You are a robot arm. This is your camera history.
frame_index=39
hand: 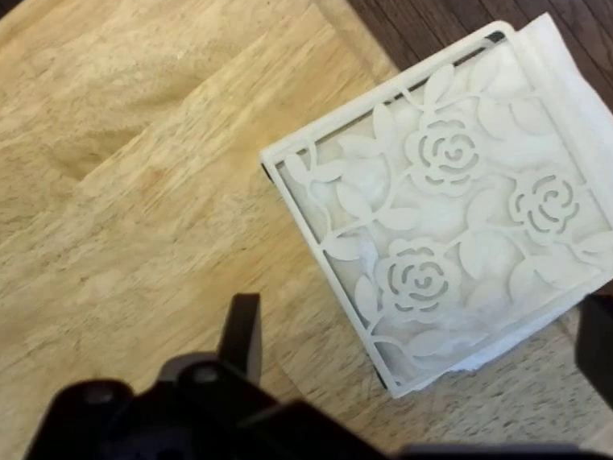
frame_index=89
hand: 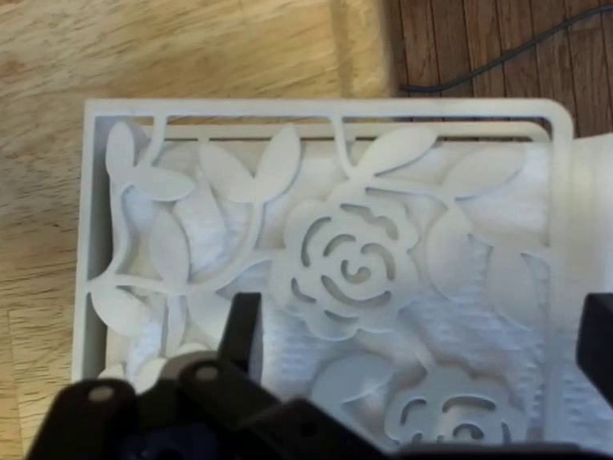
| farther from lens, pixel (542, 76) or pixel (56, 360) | Pixel (542, 76). |
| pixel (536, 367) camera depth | 18.1 centimetres. |
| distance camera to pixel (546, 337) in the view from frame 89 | 18.1 centimetres. |
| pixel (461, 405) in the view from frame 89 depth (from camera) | 18.3 centimetres. |
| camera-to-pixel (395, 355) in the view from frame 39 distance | 32.5 centimetres. |
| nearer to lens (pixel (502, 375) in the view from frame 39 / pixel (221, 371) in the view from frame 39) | Pixel (221, 371) in the view from frame 39. |
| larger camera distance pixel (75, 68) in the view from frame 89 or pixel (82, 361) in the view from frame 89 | Pixel (75, 68) in the view from frame 89. |
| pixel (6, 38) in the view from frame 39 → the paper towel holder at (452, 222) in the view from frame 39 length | 29.2 centimetres. |
